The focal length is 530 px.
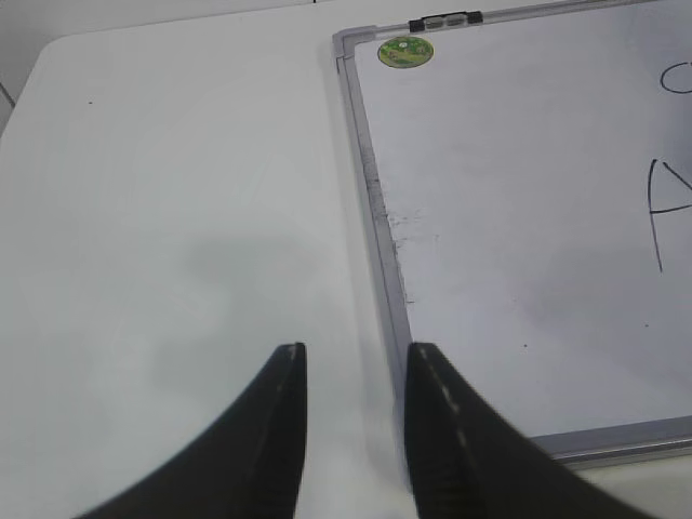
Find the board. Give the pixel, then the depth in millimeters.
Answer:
[519, 195], 409 millimeters

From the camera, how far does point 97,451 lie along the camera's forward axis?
32.1cm

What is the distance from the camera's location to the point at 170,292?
1.263ft

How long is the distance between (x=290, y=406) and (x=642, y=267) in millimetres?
342

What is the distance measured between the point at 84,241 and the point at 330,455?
0.843 feet

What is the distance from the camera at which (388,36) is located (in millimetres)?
545

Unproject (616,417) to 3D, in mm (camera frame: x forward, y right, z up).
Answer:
(305, 154, -100)

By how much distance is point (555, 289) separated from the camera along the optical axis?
358 millimetres

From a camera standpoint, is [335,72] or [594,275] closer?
[594,275]

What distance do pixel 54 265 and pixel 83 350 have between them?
85 mm

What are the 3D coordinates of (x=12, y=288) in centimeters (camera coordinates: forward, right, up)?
(39.8, -24.7, -3.4)

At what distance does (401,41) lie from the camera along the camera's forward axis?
0.538 meters

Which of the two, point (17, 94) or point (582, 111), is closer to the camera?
point (582, 111)

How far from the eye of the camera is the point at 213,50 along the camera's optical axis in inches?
22.14

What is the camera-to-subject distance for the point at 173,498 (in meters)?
0.064

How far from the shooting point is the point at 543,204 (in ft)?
1.318

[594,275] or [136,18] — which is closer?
[594,275]

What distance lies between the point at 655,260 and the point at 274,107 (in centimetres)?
33.8
